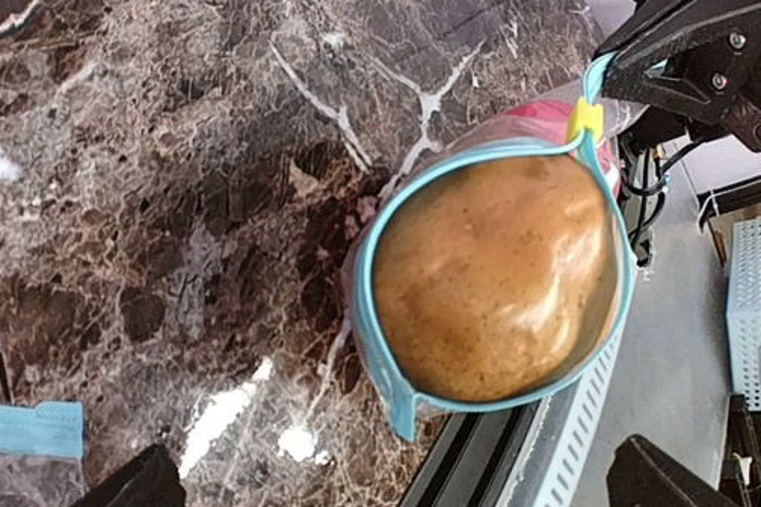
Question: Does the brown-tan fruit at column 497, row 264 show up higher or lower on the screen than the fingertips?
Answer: In the picture, the brown-tan fruit at column 497, row 264 appears higher than the fingertips.

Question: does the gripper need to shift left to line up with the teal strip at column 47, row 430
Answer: yes

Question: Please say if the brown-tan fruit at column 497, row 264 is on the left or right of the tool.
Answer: I'm going with right.

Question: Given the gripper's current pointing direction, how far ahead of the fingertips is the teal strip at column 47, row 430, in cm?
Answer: 1.5 cm from the fingertips.

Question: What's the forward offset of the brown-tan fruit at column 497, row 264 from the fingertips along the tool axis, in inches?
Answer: That'd be 1.1 in.

